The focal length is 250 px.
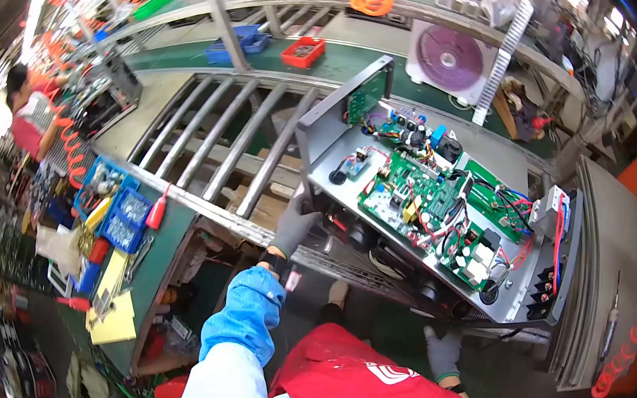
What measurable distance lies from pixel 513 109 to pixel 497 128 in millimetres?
120

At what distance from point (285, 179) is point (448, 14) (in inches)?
34.34

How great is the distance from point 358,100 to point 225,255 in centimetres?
102.2

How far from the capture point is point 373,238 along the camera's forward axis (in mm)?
439

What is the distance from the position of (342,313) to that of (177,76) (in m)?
1.576

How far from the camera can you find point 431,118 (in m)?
0.789

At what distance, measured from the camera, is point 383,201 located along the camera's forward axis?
1.245 feet

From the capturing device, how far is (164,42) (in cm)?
147.4

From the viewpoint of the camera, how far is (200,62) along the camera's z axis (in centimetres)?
116.3

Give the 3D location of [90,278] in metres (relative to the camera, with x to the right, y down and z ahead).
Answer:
(-0.898, 0.309, 0.616)

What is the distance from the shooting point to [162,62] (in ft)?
4.285

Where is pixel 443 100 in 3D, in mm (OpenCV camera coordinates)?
(517, -406, 869)

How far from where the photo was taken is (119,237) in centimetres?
65.6

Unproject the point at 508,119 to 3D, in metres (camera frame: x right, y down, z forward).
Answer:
(0.780, -0.328, 0.746)

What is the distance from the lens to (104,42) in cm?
109.9

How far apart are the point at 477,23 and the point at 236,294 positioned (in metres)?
0.858

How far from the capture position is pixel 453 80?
79.5 cm
